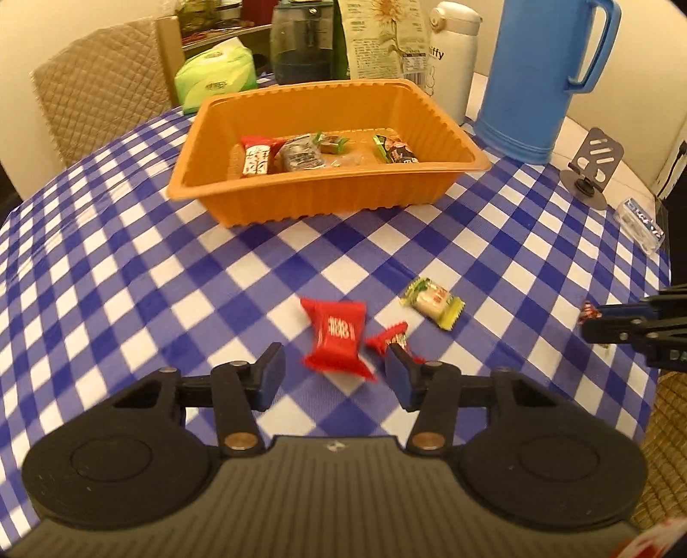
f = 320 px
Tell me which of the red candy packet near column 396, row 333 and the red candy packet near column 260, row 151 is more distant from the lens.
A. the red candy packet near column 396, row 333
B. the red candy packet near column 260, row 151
B
